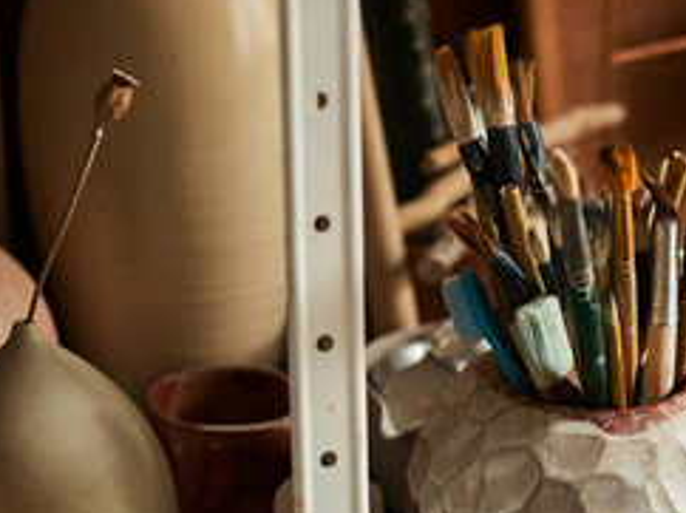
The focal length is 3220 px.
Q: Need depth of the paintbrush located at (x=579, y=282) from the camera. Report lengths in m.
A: Its depth is about 1.422 m.
